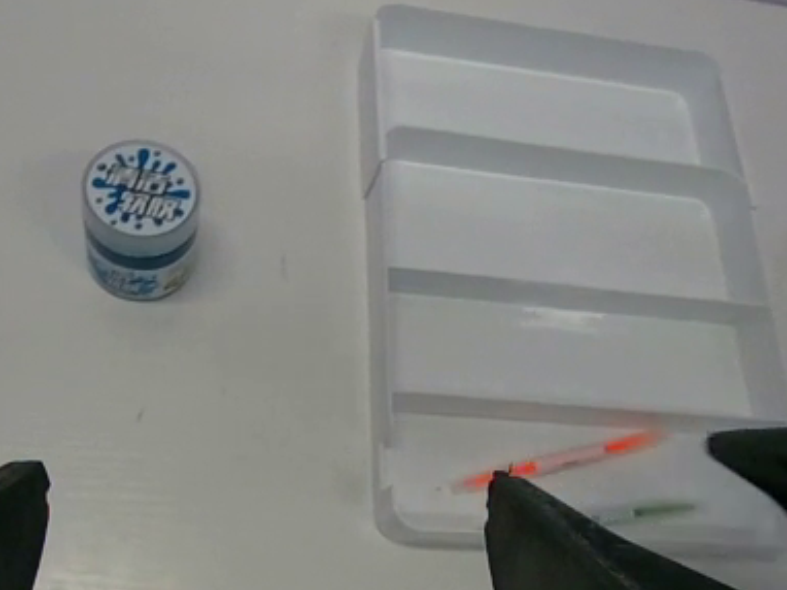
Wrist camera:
Is the gripper currently to the right of the tray at column 567, row 285, so that it must move left?
No
Estimate how far from the lens the tray at column 567, row 285 is. Give it in cm. Round it. Number only.
52
The orange pen sideways from the fingers: how far, in cm? Round it. Number only. Count left as positive.
-18
